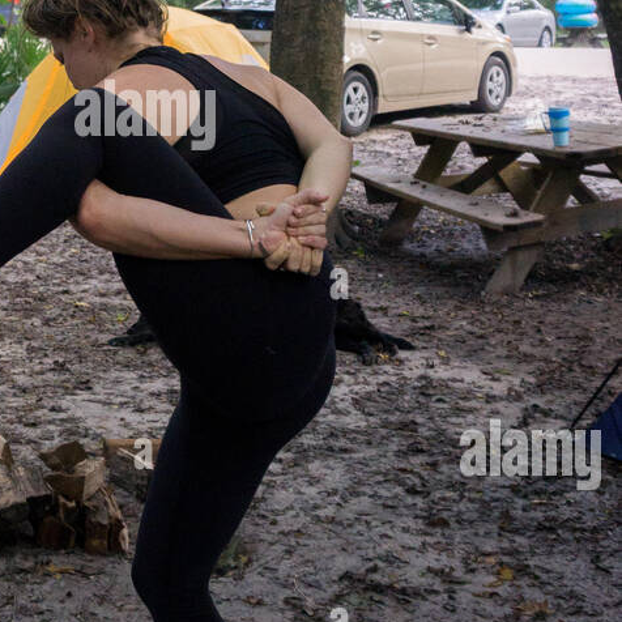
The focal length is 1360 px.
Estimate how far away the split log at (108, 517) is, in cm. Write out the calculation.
Edges: (105, 487), (105, 555)
Actual size ≈ 21.5 cm
Apparent size = 555 - 487 = 68 px
Distance from the camera = focal length * actual size / apparent size = 1360 * 21.5 / 68 = 430.0 cm
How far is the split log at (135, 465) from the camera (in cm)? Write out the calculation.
Edges: (142, 436), (142, 502)
Actual size ≈ 23.4 cm
Apparent size = 502 - 436 = 66 px
Distance from the camera = focal length * actual size / apparent size = 1360 * 23.4 / 66 = 482.2 cm
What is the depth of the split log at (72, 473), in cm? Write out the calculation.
Edges: (75, 442), (75, 503)
Actual size ≈ 19.9 cm
Apparent size = 503 - 442 = 61 px
Distance from the camera = focal length * actual size / apparent size = 1360 * 19.9 / 61 = 443.7 cm
